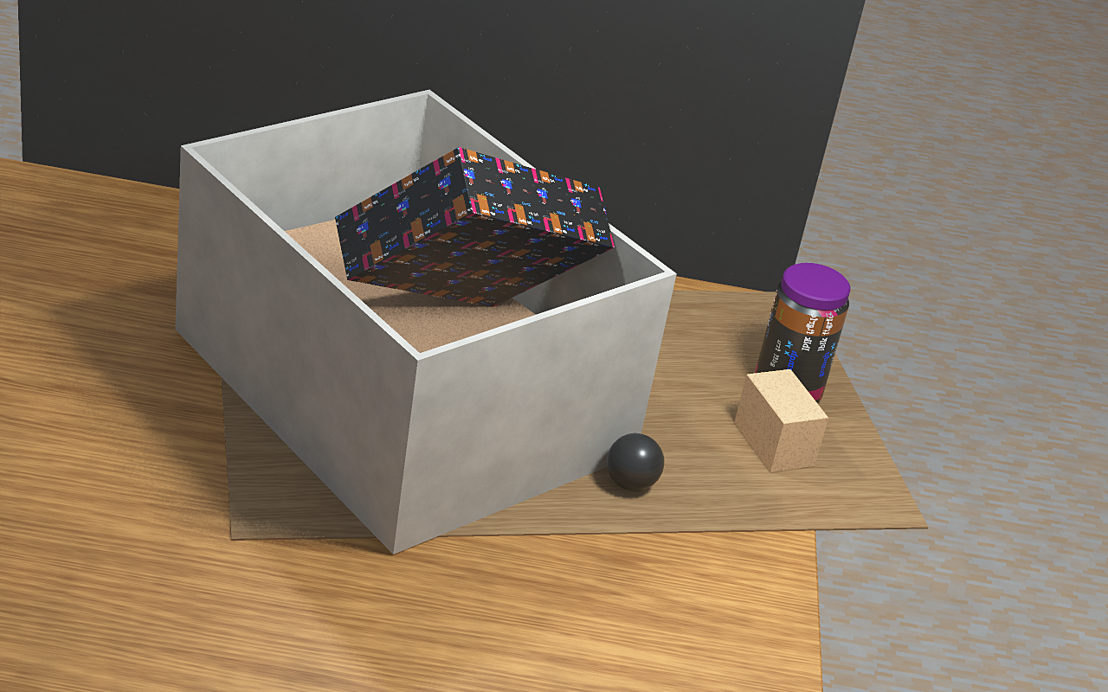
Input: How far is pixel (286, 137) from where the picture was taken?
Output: 1.79 meters
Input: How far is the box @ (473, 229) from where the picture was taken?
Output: 1.57 meters
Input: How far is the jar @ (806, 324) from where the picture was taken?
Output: 1.82 meters
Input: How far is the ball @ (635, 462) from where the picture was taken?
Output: 1.70 meters
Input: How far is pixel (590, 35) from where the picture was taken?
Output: 2.15 meters
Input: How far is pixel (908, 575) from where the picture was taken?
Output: 2.76 meters
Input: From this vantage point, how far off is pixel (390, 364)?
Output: 1.52 meters
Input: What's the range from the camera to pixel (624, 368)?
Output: 1.69 meters
